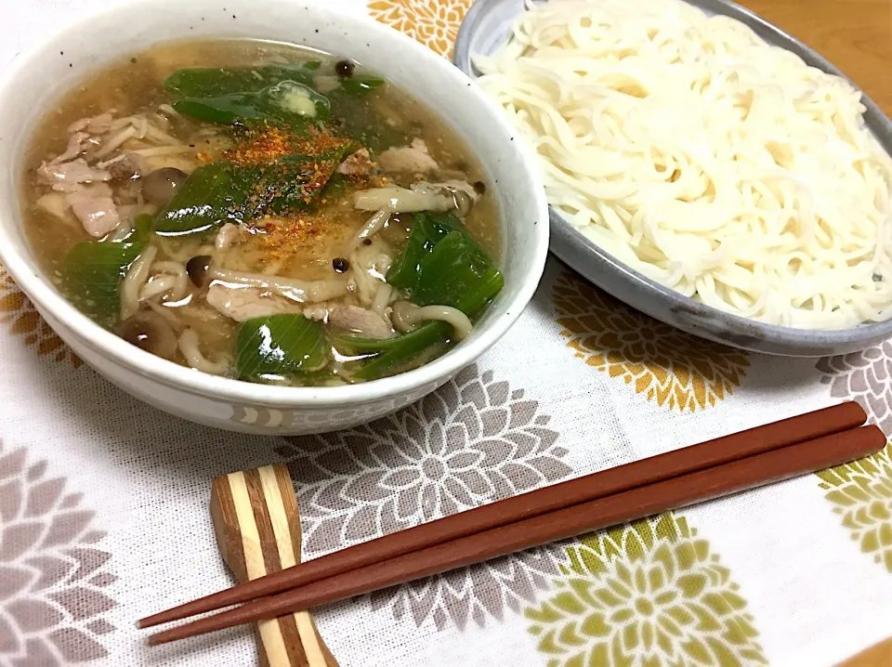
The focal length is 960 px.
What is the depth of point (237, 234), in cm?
27.6
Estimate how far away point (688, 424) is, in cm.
31.6
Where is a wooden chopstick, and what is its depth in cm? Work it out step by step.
Location: (555, 526)
Endpoints: (153, 637), (884, 437)
Size in pixels = √((884 - 153)² + (637 - 437)²) = 758 px
Physical size ≈ 21.5 cm
Distance from the camera = focal length · physical size / size in pixels = 960 · 21.5 / 758 = 27.2 cm
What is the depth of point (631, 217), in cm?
33.9
